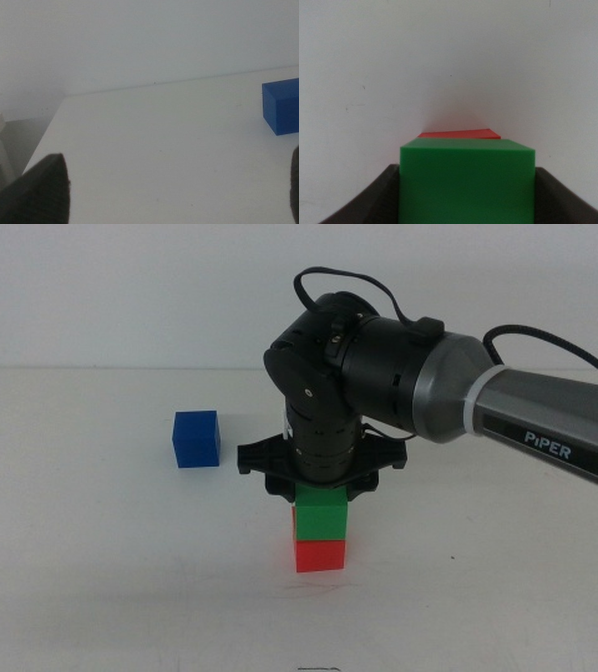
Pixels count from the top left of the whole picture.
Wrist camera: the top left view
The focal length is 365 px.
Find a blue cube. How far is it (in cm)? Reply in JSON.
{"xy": [290, 106], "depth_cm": 42.4}
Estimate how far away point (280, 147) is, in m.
0.421
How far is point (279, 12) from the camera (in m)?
0.591
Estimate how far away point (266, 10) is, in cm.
58.9
